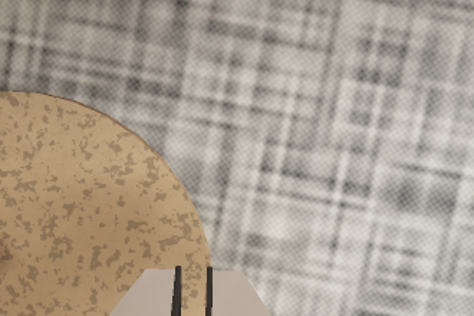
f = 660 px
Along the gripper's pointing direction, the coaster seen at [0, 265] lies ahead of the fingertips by 32 mm.
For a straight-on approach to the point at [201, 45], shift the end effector 0 mm to the right and 25 mm up.
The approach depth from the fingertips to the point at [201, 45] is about 50 mm.
